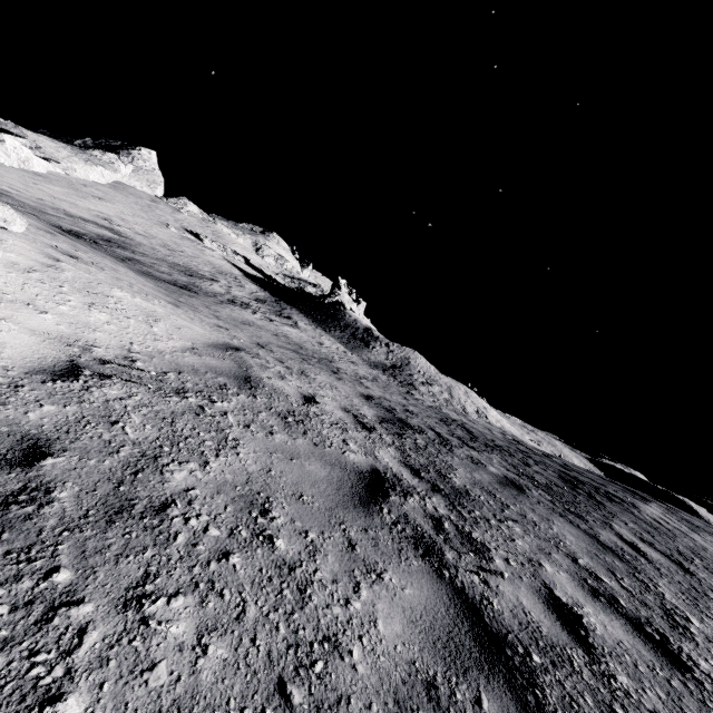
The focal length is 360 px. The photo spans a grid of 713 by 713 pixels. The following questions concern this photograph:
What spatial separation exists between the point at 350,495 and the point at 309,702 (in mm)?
1841

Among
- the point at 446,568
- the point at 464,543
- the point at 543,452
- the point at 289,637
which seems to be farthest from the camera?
the point at 543,452

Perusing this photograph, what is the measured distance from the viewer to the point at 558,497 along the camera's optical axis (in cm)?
730

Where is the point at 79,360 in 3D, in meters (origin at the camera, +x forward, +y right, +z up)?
(3.47, -2.70, -0.04)

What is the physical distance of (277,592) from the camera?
1.95m

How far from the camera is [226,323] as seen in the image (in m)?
10.2

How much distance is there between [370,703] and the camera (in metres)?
1.60

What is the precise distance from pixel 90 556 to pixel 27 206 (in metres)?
21.1

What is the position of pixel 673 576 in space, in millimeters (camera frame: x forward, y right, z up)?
(5340, 4747, -3296)

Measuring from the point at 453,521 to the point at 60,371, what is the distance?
4.10m

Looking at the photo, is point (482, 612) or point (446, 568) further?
point (446, 568)

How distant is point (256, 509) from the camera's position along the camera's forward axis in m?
2.53

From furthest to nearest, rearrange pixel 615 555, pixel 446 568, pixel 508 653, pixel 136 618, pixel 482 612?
pixel 615 555, pixel 446 568, pixel 482 612, pixel 508 653, pixel 136 618

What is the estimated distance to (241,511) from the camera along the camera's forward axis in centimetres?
244

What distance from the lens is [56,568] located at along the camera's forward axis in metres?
1.56

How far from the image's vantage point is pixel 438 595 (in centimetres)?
251

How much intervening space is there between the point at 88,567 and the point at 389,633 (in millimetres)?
1580

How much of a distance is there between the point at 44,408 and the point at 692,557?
10.4 m

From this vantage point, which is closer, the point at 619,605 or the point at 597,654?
the point at 597,654

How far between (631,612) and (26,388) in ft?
19.0

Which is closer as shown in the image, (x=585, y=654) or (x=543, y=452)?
(x=585, y=654)

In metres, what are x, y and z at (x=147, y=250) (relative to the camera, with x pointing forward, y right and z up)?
(22.33, -13.08, 6.66)

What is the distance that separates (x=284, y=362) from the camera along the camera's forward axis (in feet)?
26.5
